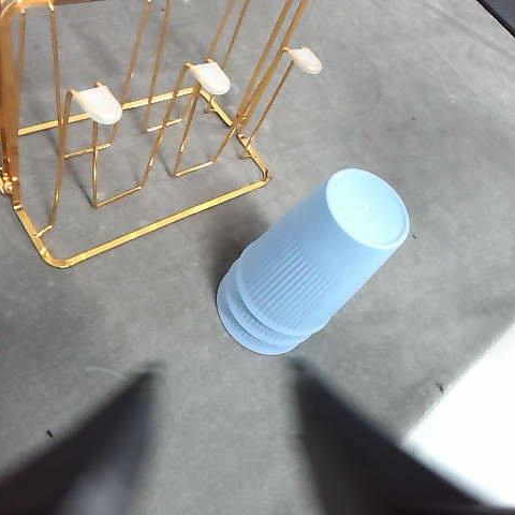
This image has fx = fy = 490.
Question: wrist cam says up or down from the gripper's centerline for the cupholder at [8, 107]?
Answer: Go up to aim at the cupholder at [8, 107].

Question: Is the cupholder at [8, 107] sitting left or right of the fingertips?
Answer: The answer is left.

Question: What's the along-axis gap between the gripper tips and the cupholder at [8, 107]? Answer in centimetres.
Answer: Roughly 21.6 cm.

